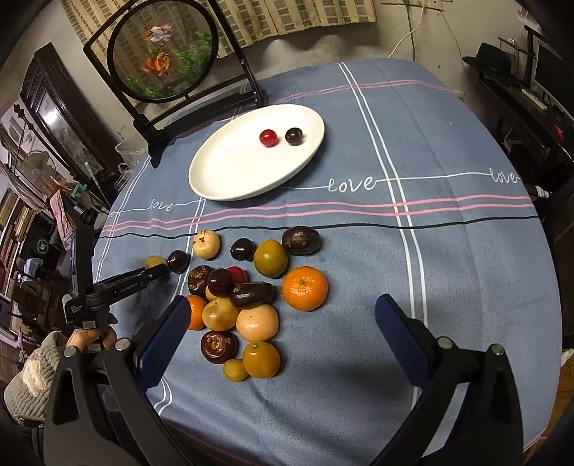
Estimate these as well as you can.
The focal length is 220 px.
the spot at pixel (332, 104) depth from viewpoint: 38.1 centimeters
viewer distance to the spot at pixel (227, 281): 22.6 centimeters
the spot at pixel (383, 312) → the spot at pixel (470, 253) length: 17.1 centimeters
